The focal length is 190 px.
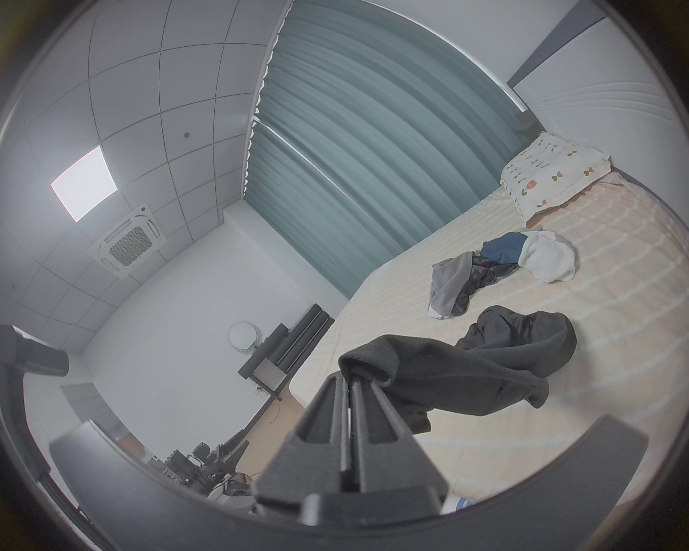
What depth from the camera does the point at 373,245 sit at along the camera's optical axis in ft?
7.460

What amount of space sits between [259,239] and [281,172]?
1.298 meters

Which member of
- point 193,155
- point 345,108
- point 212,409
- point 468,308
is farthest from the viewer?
point 212,409

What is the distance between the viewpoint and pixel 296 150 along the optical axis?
6.231 feet

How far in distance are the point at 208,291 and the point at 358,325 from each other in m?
2.848

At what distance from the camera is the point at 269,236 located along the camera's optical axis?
10.369 feet

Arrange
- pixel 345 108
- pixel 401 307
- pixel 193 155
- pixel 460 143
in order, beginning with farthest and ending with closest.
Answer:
1. pixel 193 155
2. pixel 345 108
3. pixel 460 143
4. pixel 401 307

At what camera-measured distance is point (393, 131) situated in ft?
4.277

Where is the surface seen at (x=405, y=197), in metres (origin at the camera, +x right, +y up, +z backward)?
(0.592, 0.754, -1.658)

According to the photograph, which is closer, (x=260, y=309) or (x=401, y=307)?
(x=401, y=307)

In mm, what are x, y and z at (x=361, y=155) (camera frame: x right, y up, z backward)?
(170, 1153, -1593)

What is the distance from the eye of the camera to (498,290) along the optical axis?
1.544 ft

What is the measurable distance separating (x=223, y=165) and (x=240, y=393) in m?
3.467

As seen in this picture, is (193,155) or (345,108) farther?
(193,155)

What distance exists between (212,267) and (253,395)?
227.7 centimetres

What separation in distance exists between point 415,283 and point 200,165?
2783 mm

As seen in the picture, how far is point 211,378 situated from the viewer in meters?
2.304

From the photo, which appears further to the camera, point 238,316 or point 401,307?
point 238,316

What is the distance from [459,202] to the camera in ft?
4.602

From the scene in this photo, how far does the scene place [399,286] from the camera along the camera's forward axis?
1.165m

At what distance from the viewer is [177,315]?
236.3 cm

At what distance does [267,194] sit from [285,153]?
0.884m

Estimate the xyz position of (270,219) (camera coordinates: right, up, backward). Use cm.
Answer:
(-130.3, 99.7, -311.2)
